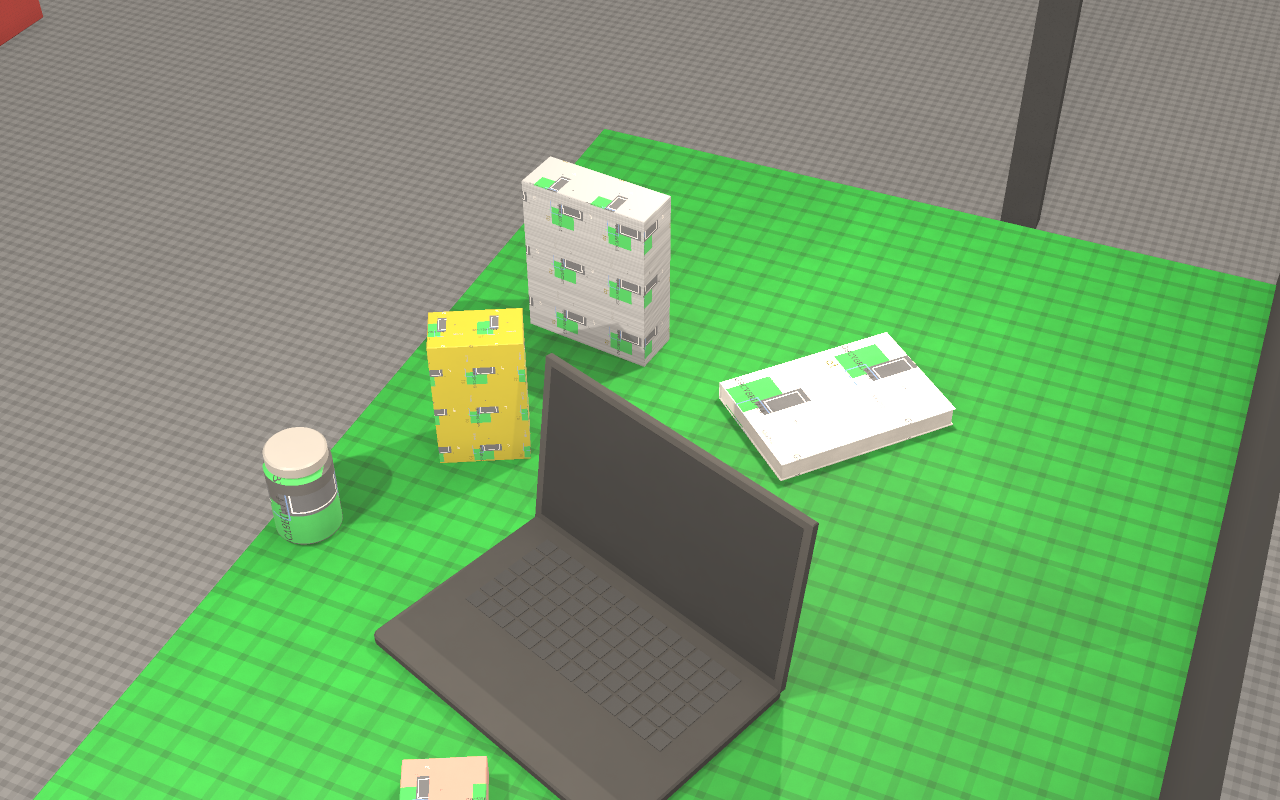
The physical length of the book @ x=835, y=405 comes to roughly 0.2 m.
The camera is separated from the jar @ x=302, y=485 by 1.6 m.
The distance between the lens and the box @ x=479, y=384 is 1.7 m.
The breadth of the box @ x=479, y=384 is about 0.1 m.
